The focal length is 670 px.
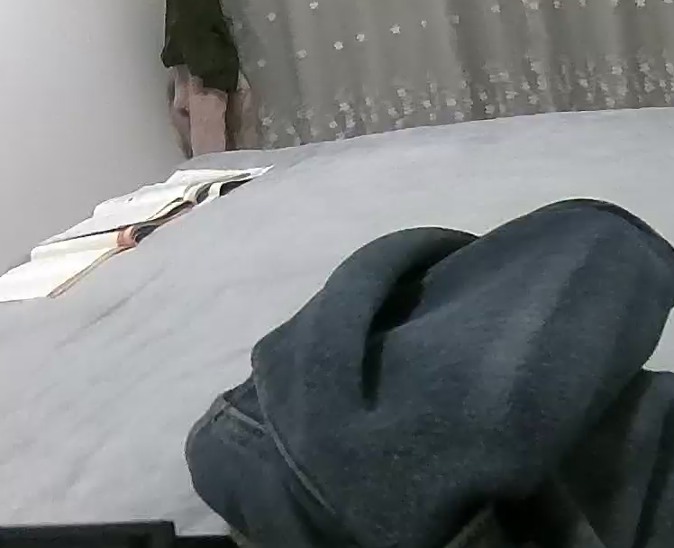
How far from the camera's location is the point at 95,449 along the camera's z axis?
45.0cm

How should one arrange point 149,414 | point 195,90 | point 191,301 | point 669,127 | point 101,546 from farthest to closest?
1. point 195,90
2. point 669,127
3. point 191,301
4. point 149,414
5. point 101,546

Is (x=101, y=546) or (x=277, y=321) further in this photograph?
(x=277, y=321)

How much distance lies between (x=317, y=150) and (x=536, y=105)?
105.5cm

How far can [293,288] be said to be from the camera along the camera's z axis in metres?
0.656

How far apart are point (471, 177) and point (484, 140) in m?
0.311

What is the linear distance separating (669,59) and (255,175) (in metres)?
1.538

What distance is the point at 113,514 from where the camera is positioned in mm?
366

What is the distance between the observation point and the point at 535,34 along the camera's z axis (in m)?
2.177

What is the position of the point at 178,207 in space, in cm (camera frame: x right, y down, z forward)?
(-30.7, -13.4, 127.9)

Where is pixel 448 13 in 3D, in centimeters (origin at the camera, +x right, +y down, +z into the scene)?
(36.8, -95.6, 229.0)

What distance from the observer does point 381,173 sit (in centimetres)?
109.9

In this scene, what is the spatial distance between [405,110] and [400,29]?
314 mm

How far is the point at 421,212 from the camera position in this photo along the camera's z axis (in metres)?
0.816

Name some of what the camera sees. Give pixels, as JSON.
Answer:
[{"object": "dark blue denim jeans", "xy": [454, 401]}]

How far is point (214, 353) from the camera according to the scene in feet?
1.809

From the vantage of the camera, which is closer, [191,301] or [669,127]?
[191,301]

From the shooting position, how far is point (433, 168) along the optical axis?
1052mm
